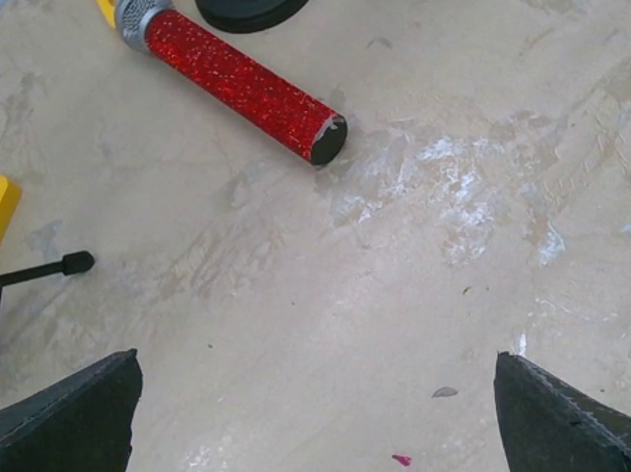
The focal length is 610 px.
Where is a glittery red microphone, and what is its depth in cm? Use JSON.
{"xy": [301, 122], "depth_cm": 40.6}
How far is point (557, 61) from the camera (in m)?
0.42
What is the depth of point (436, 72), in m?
0.44
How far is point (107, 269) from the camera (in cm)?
43.5
